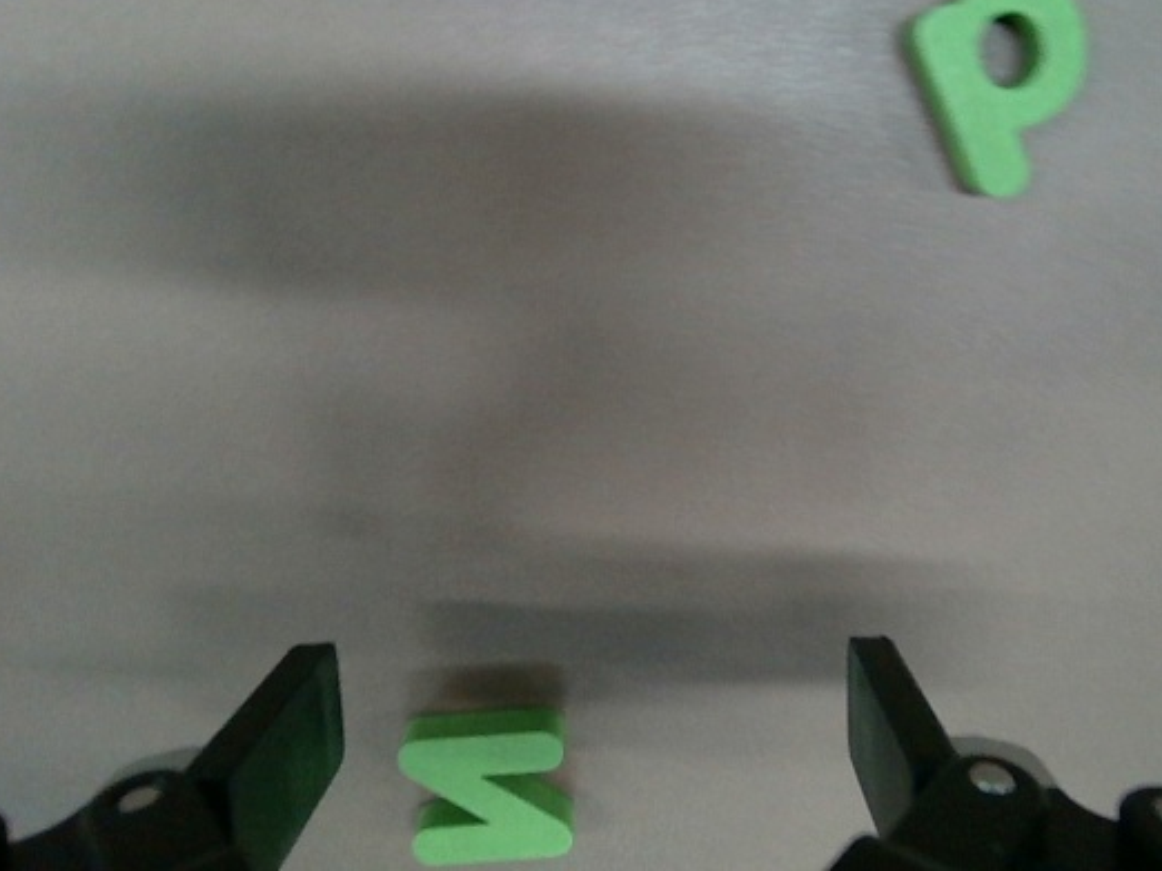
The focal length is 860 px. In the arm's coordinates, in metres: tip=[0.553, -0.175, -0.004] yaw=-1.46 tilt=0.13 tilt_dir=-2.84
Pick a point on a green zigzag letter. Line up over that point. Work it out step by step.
Green zigzag letter: at (488, 789)
Going straight down, the gripper lands at: (596, 648)
Gap right in the image ≈ -0.022 m
Gap up in the image ≈ -0.026 m
Image right, in the arm's axes = (cos(yaw), sin(yaw)) = (cos(-1.46), sin(-1.46)) = (0.111, -0.994)
Image up, in the arm's axes = (-sin(yaw), cos(yaw)) = (0.994, 0.111)
Move = gap right × image right + gap up × image up = -0.022 × (0.111, -0.994) + (-0.026) × (0.994, 0.111) = (-0.028, 0.019) m
Target = tip + move = (0.553, -0.175) + (-0.028, 0.019) = (0.525, -0.156) m
Distance to move = √((-0.028)² + 0.019²) = 0.034 m
Lined up to begin with (within 0.02 m)? 0.034 ≥ 0.02, so no
